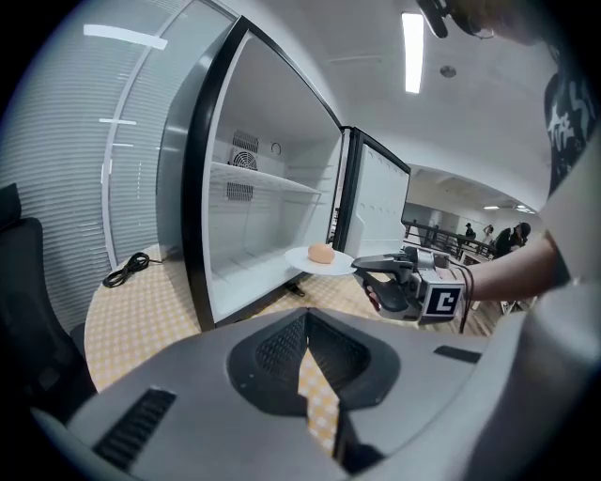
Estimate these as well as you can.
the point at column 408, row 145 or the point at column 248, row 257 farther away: the point at column 408, row 145
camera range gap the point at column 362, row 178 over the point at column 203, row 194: 29 cm
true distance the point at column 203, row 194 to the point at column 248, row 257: 27 cm
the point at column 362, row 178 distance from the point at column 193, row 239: 47 cm
